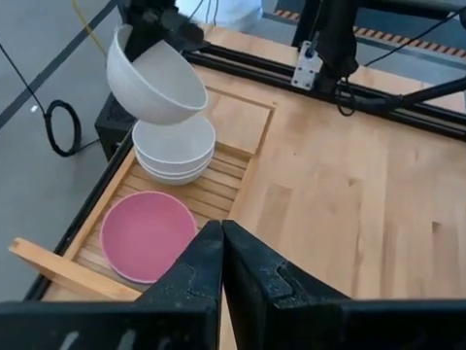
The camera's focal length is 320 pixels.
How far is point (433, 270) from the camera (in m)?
0.58
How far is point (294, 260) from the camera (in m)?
0.58
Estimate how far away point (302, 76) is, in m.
0.80
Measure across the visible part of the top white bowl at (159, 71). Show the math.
Physical size ≈ 13.0 cm
Edges: (112, 41), (188, 117)
Size in the image = √((188 - 112)² + (117 - 41)²) = 107 px
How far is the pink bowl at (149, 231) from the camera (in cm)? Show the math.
Physical size ≈ 14.9 cm
Edges: (111, 266), (177, 200)
Size in the image = √((177 - 111)² + (266 - 200)²) = 93 px
Distance from the camera = focal length × physical size / size in the image = 320 × 14.9 / 93 = 51.3 cm
